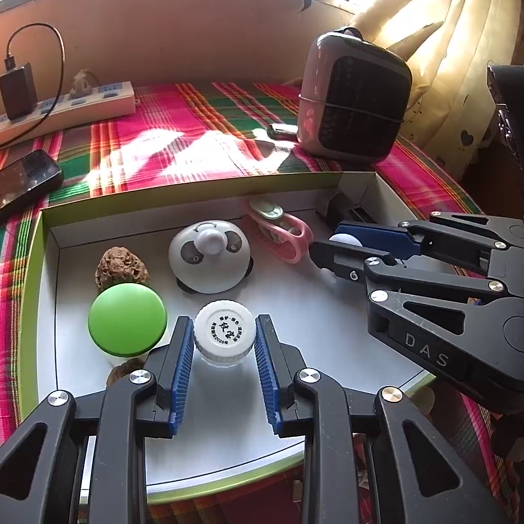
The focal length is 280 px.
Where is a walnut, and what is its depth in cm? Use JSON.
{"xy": [119, 265], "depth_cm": 12.1}
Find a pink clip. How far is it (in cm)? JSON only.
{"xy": [285, 235], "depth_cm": 15.4}
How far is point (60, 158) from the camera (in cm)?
22.6
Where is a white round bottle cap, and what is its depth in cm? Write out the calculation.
Location: (223, 325)
Opposite edges: (224, 300), (224, 365)
Span in the image = 365 - 300 = 65 px
True span ≈ 2.8 cm
Depth = focal length · true span / span in the image = 280 · 2.8 / 65 = 12.1 cm
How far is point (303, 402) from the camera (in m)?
0.071
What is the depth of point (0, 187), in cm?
17.9
